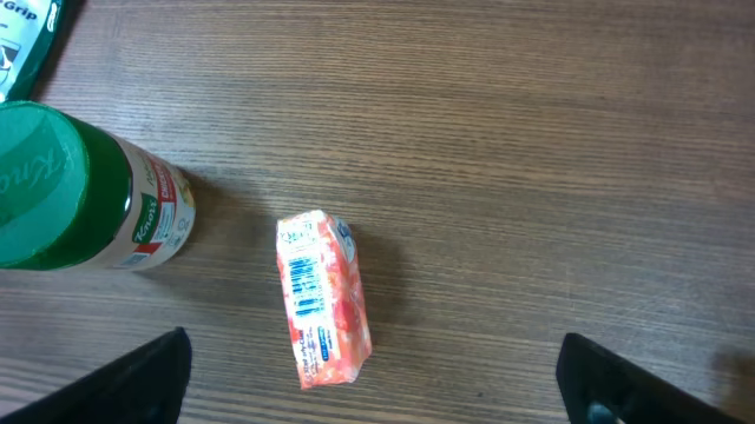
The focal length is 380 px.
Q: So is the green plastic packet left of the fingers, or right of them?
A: left
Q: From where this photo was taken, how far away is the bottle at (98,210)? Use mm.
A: 150 millimetres
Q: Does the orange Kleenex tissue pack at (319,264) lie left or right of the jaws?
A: left
